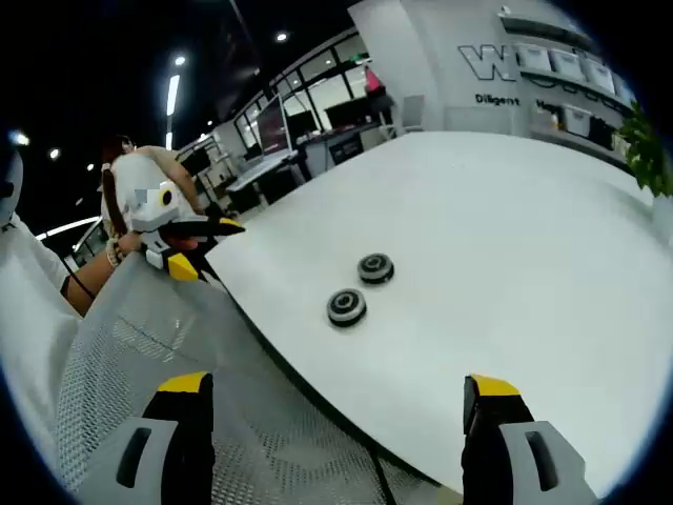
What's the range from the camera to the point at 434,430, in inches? 4.9 inches
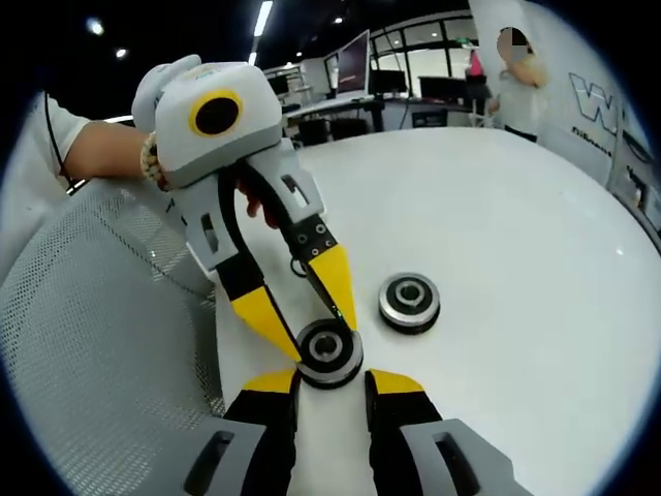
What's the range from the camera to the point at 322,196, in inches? 11.5 inches
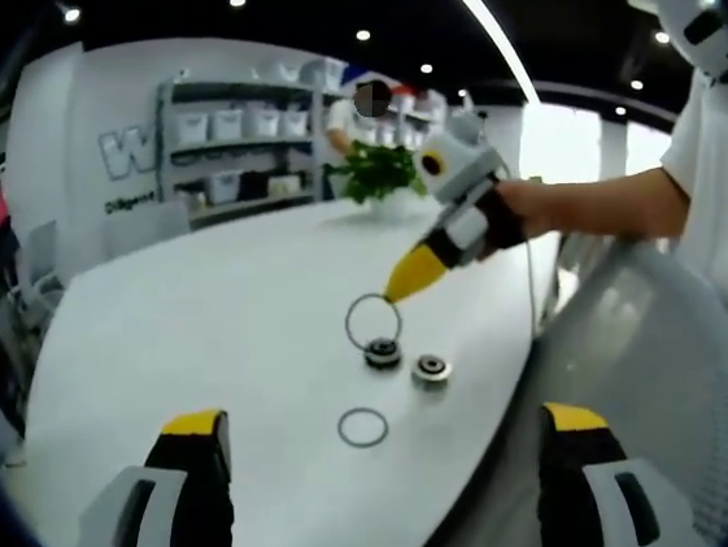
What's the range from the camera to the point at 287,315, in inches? 15.9 inches
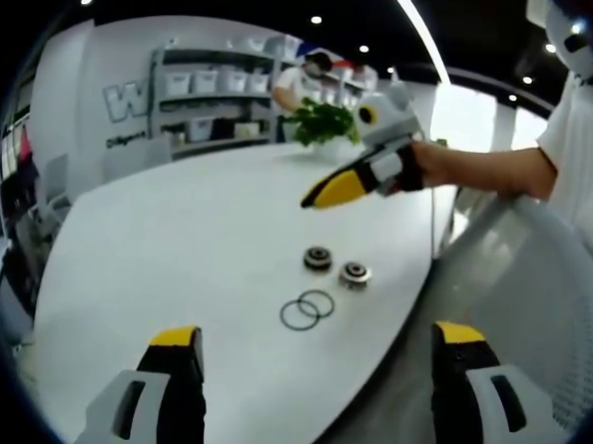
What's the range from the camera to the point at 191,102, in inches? 79.5 inches
